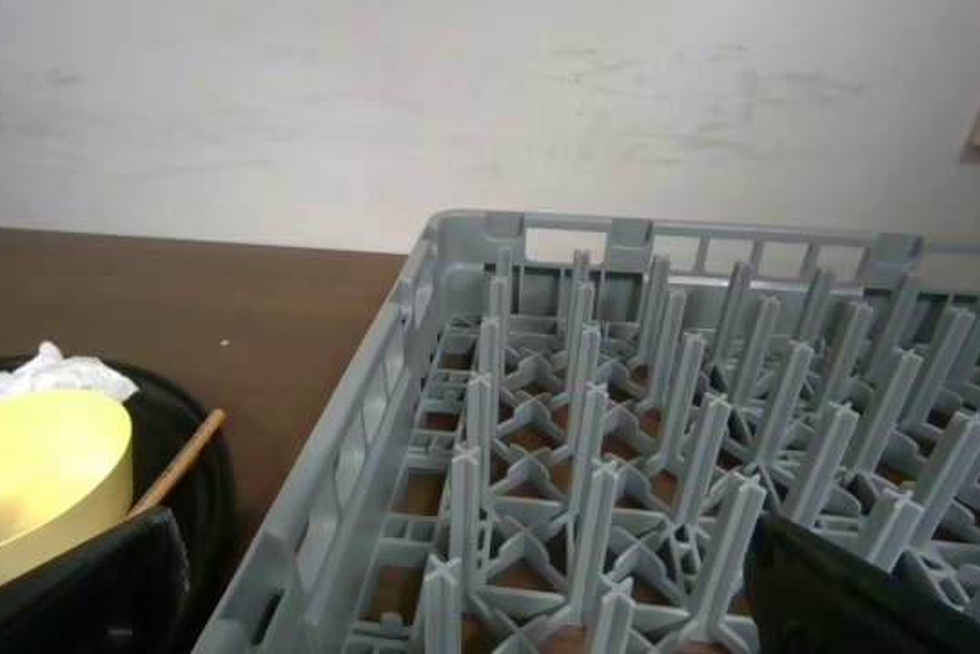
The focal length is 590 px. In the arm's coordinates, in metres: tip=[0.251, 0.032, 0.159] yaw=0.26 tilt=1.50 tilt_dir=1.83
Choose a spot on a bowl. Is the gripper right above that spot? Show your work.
Bowl: pixel (11, 482)
Where the gripper would land: below the picture
Error right in the picture ≈ -0.251 m
Error up in the picture ≈ 0.174 m
Picture right, in the arm's axes = (cos(yaw), sin(yaw)) = (cos(0.26), sin(0.26)) = (0.966, 0.257)
Picture up, in the arm's axes = (-sin(yaw), cos(yaw)) = (-0.257, 0.966)
Move = error right × picture right + error up × picture up = -0.251 × (0.966, 0.257) + 0.174 × (-0.257, 0.966) = (-0.287, 0.104) m
Goal = tip + move = (0.251, 0.032) + (-0.287, 0.104) = (-0.036, 0.136) m
Length of the move = √((-0.287)² + 0.104²) = 0.305 m
Lined up (within 0.02 m)? 0.305 ≥ 0.02, so no
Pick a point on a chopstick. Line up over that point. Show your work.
Chopstick: pixel (176, 462)
Where the gripper would land: below the picture
Error right in the picture ≈ -0.157 m
Error up in the picture ≈ 0.179 m
Picture right, in the arm's axes = (cos(yaw), sin(yaw)) = (cos(0.26), sin(0.26)) = (0.966, 0.257)
Picture up, in the arm's axes = (-sin(yaw), cos(yaw)) = (-0.257, 0.966)
Move = error right × picture right + error up × picture up = -0.157 × (0.966, 0.257) + 0.179 × (-0.257, 0.966) = (-0.198, 0.133) m
Goal = tip + move = (0.251, 0.032) + (-0.198, 0.133) = (0.053, 0.165) m
Length of the move = √((-0.198)² + 0.133²) = 0.239 m
Lined up to begin with (within 0.02 m)? 0.239 ≥ 0.02, so no
